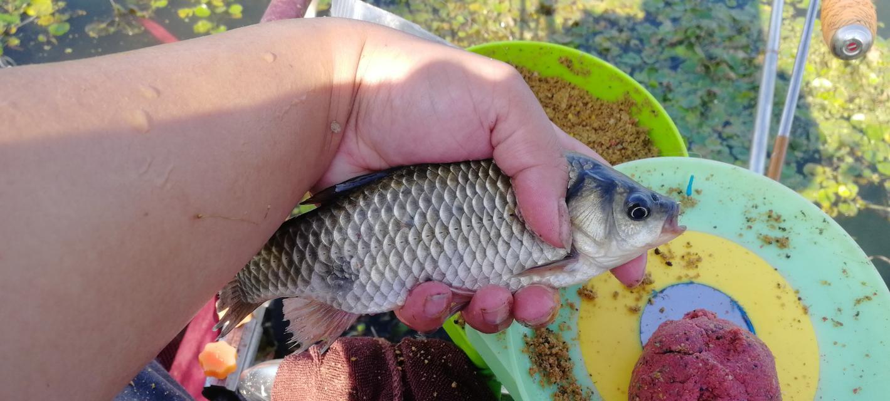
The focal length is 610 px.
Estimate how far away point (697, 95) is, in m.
0.385
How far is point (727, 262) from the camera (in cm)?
23.6
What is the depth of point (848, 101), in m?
0.378
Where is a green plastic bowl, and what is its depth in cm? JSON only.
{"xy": [592, 82], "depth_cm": 32.1}
